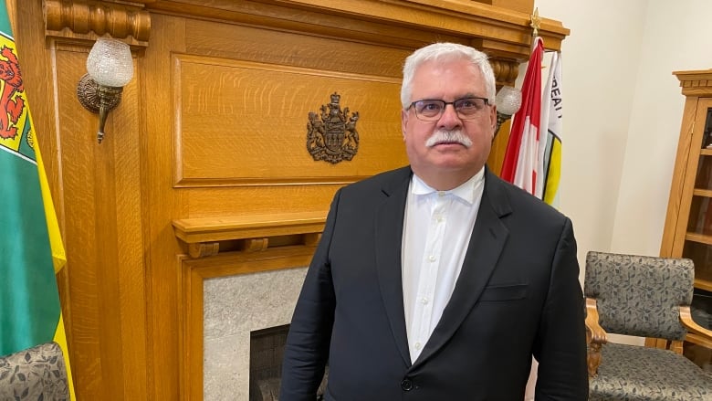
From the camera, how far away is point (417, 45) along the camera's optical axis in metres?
2.16

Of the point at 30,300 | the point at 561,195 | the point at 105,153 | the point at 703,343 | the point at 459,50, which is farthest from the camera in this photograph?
the point at 561,195

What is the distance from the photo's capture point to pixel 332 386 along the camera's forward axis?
117 centimetres

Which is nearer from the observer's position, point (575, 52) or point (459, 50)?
point (459, 50)

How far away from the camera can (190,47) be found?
166cm

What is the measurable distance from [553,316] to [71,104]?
4.88 ft

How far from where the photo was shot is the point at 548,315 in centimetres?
103

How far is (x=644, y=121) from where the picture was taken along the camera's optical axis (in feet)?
10.5

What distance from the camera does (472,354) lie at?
1.01 m

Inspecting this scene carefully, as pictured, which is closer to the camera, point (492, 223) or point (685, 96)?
point (492, 223)

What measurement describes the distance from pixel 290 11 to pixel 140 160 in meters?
0.75

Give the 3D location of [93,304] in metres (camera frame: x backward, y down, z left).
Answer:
(-1.59, 0.35, 0.88)

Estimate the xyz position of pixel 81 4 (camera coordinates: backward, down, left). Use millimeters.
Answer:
(-1381, -572, 799)

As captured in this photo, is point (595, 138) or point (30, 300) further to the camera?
point (595, 138)

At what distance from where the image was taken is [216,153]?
1762 millimetres

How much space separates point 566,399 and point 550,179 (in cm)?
154

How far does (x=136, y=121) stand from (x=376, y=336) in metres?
1.09

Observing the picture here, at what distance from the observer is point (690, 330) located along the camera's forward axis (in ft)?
7.64

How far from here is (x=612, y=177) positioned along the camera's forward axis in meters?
3.26

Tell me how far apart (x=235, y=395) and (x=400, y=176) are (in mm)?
1349

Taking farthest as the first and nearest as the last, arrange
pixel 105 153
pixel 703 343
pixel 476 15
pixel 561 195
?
pixel 561 195, pixel 703 343, pixel 476 15, pixel 105 153

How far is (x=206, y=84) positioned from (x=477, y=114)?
1.08 m

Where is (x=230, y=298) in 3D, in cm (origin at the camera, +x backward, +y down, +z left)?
(-190, 39, 50)
